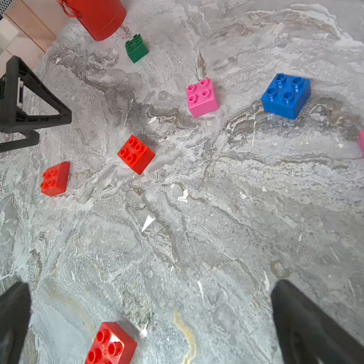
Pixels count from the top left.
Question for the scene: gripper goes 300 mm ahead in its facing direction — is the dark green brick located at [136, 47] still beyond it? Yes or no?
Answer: yes
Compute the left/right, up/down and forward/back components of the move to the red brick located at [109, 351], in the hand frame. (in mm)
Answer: 39 mm left / 158 mm down / 63 mm forward
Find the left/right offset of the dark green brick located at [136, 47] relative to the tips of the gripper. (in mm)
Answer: 32 mm left
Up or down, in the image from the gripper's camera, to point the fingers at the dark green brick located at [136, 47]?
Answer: up
